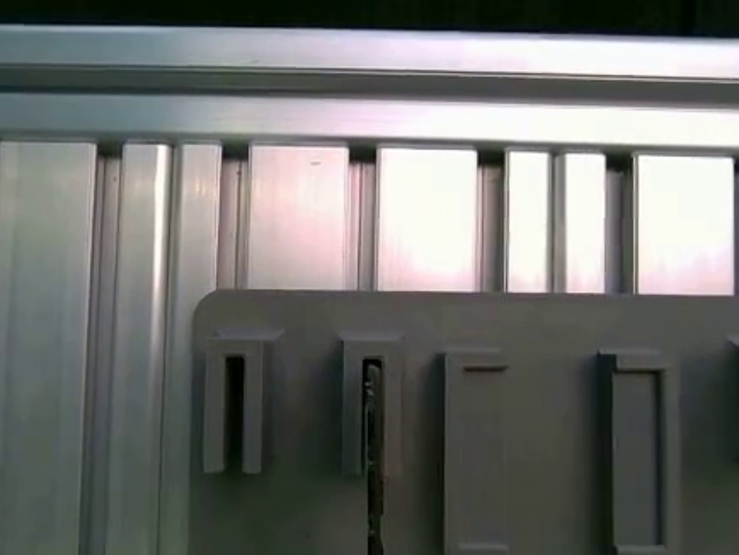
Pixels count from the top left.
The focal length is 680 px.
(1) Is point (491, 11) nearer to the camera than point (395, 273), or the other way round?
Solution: point (395, 273)
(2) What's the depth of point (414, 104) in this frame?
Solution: approx. 21.1 cm
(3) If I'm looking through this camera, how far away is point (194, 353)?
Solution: approx. 19.6 cm
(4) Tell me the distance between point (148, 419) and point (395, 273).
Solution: approx. 8.6 cm
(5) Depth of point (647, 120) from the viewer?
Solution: approx. 21.6 cm
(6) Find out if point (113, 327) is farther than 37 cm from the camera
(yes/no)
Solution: no
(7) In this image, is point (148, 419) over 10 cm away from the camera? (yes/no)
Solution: yes
